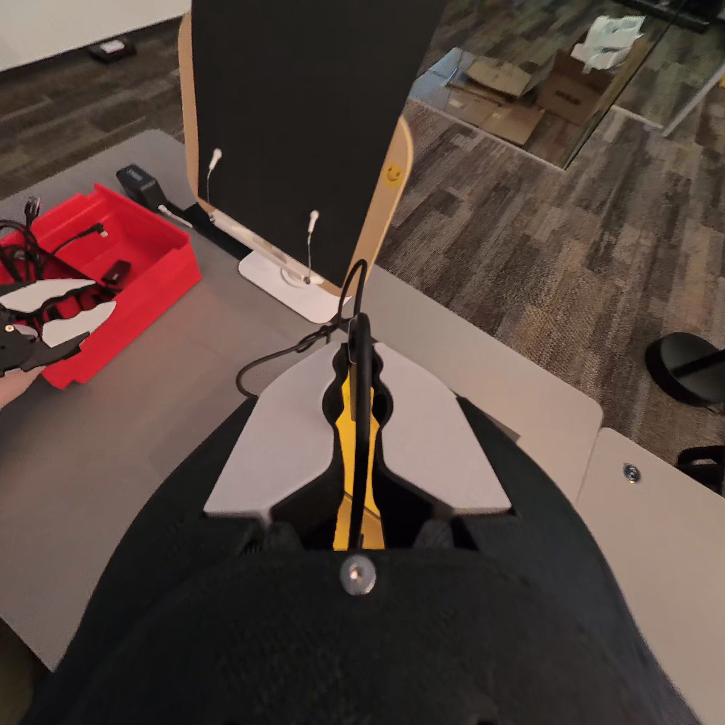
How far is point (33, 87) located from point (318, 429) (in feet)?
10.713

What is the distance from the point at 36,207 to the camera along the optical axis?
468mm

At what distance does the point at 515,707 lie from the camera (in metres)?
0.038

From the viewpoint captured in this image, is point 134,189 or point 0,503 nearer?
point 0,503

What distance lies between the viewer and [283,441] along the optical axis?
0.263 ft

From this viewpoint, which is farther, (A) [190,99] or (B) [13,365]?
(A) [190,99]

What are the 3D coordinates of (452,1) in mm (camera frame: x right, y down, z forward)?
(995, -4006, 3374)

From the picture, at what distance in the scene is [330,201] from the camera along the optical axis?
0.390 meters

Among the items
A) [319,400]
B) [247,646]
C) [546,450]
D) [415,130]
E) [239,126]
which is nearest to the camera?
[247,646]

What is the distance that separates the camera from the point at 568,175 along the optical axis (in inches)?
85.42

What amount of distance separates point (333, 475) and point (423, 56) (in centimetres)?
38.3

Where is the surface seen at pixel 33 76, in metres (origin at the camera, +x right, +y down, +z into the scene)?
(-2.125, -1.852, 1.967)

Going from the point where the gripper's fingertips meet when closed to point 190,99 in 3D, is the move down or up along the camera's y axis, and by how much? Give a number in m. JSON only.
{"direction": "up", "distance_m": 0.350}

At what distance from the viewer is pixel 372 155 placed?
340 millimetres

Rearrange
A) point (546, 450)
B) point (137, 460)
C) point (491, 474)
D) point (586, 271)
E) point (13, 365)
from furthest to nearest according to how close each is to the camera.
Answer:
point (586, 271) → point (546, 450) → point (137, 460) → point (13, 365) → point (491, 474)

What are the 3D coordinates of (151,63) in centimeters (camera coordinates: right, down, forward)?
(-151.7, -215.2, 218.8)

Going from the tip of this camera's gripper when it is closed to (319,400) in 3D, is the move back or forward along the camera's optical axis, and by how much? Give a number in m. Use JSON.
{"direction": "back", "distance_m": 0.051}

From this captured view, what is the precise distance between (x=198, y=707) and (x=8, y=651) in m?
0.662

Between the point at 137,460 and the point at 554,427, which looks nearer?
the point at 137,460

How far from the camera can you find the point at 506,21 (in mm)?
3315

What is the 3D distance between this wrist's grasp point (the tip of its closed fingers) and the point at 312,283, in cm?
33.6

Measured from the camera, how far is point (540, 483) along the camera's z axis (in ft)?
0.228

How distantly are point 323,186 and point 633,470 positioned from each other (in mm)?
719

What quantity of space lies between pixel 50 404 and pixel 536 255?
6.908 ft

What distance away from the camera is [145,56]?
2.214 metres

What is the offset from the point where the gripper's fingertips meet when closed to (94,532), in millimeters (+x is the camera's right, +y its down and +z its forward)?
(-360, 235, 265)

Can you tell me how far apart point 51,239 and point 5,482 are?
385 millimetres
